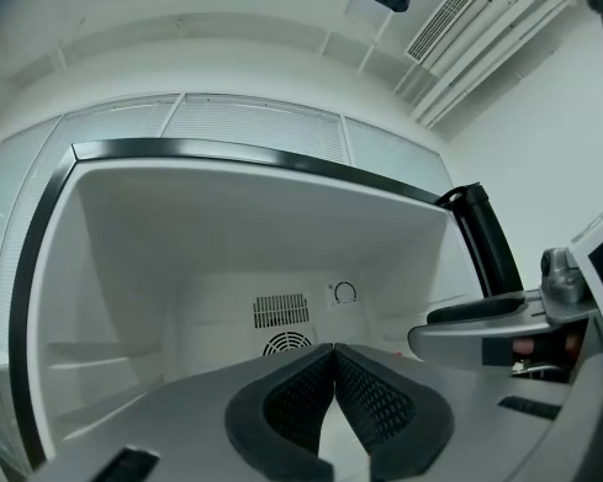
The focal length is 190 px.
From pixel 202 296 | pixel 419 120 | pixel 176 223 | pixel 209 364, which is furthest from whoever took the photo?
pixel 419 120

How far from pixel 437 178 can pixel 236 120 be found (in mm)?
1553

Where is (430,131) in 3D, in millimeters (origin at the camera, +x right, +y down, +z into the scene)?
(1353, -1225, 1563)

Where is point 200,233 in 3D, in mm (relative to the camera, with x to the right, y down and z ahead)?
(-95, -7, 168)

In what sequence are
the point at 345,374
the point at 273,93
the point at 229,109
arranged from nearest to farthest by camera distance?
the point at 345,374 < the point at 229,109 < the point at 273,93

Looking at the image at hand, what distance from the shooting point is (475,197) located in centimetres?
17.6

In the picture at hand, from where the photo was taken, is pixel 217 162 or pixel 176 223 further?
pixel 176 223

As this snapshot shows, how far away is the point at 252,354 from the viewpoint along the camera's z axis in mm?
244

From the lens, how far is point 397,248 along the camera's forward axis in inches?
10.60

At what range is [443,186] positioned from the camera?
126.8 centimetres

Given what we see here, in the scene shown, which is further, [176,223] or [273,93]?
[273,93]

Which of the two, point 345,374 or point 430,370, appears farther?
point 345,374

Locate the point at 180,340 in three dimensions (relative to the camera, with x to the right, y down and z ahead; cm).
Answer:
(-17.2, 13.5, 22.1)

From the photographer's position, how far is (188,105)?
3.067 feet

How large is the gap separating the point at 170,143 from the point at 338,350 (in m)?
0.167

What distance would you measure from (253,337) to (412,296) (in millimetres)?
250

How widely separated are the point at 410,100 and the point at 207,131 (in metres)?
2.144

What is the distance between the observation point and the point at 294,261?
26.9 cm

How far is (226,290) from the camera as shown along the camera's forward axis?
27.3 cm

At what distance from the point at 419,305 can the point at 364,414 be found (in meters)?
0.225

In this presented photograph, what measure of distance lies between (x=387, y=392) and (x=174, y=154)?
0.171m

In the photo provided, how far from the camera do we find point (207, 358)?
224mm

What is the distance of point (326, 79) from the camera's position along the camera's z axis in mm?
1355
